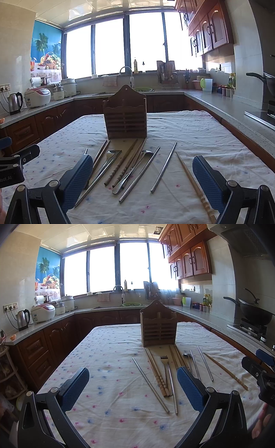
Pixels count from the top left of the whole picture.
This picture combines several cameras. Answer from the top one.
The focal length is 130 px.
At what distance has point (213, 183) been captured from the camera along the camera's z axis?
2.62 inches

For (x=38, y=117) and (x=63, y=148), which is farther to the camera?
(x=38, y=117)

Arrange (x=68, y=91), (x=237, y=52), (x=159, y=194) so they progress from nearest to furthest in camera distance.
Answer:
(x=159, y=194) → (x=237, y=52) → (x=68, y=91)

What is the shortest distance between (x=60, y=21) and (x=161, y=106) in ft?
8.239

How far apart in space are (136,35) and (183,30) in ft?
2.632

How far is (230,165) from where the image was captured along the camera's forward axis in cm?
24.5

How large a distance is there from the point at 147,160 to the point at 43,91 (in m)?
1.437

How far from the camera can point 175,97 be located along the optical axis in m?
1.473

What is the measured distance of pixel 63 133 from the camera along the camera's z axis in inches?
21.04

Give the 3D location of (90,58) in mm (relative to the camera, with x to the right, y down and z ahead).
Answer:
(-893, -1024, 2243)

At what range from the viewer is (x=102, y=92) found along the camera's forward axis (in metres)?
2.147

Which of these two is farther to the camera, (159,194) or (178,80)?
(178,80)

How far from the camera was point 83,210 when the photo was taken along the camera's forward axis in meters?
0.167

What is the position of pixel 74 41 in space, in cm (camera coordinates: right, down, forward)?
(-128.2, -144.9, 219.4)

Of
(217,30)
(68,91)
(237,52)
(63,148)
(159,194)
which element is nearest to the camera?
(159,194)

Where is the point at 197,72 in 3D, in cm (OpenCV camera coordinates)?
(92.7, -61.6, 184.8)

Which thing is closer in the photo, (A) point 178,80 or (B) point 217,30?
(B) point 217,30

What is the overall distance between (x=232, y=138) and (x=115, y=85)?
1896 mm

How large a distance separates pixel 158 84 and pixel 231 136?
1.665m

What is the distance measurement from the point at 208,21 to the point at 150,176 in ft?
4.793

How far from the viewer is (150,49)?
6.809ft

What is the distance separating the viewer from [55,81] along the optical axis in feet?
6.887

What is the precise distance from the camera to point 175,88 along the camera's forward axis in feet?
6.003
